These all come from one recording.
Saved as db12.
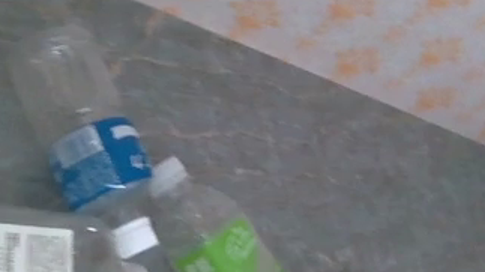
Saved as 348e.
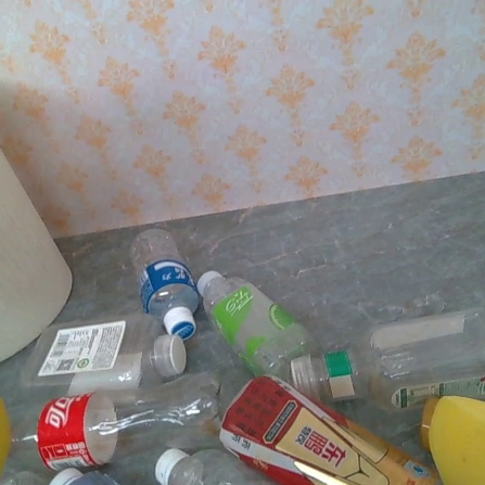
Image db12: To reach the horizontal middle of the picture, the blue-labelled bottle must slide right.
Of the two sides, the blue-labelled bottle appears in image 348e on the left.
